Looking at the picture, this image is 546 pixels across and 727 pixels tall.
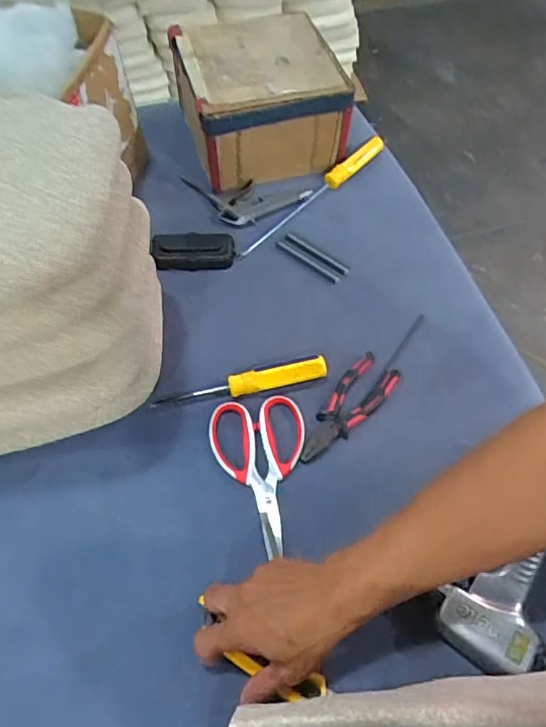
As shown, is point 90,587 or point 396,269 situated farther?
point 396,269

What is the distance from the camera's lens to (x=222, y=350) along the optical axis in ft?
2.07

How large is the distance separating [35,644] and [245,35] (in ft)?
2.73

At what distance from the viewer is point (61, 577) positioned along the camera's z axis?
51.5cm

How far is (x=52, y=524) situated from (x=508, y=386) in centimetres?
53.0

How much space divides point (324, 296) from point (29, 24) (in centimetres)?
45.8

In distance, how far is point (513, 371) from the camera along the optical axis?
2.100 feet

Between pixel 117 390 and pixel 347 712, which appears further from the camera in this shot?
pixel 117 390

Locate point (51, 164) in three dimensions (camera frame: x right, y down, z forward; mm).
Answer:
(-164, -148, 392)

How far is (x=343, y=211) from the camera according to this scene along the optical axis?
745 millimetres

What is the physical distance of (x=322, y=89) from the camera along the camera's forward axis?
693 mm

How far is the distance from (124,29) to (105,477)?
5.979 feet

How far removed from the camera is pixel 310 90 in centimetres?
68.5

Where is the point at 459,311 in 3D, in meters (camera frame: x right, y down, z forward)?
(0.244, -0.069, 0.691)

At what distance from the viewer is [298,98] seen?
2.237 ft

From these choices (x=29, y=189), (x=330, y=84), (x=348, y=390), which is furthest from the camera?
(x=330, y=84)

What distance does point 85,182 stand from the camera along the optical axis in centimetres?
38.8

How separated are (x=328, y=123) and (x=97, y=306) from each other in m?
0.46

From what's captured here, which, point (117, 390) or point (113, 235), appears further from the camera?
point (117, 390)

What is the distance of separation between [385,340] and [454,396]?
10.3cm

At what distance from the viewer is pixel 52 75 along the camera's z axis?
629 mm

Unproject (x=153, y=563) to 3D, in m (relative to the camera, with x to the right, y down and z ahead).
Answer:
(-0.117, 0.197, 0.521)

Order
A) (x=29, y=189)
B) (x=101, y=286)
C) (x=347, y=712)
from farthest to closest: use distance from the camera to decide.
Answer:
(x=101, y=286)
(x=29, y=189)
(x=347, y=712)
